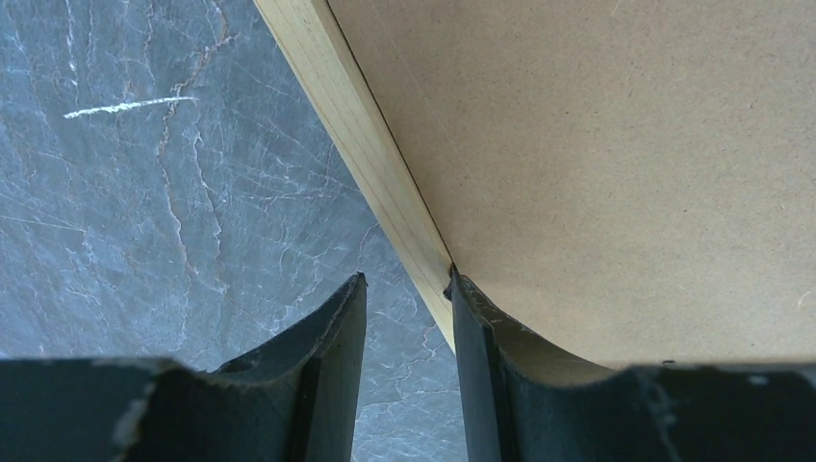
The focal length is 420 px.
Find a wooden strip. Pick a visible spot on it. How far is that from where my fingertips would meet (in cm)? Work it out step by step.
Where the fingertips would meet: at (409, 284), depth ≈ 14.9 cm
Wooden strip: at (301, 23), depth ≈ 11.0 cm
Ahead = object depth - fingertip depth = 11.0 - 14.9 = -3.9 cm
Right of the fingertips ≈ -2.8 cm
Down from the fingertips ≈ -7.4 cm
Straight-line distance = √(ahead² + right² + down²) = √((-3.9)² + (-2.8)² + (-7.4)²) = 8.8 cm
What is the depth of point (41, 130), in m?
0.179
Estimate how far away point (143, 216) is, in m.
0.198
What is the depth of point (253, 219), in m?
0.180
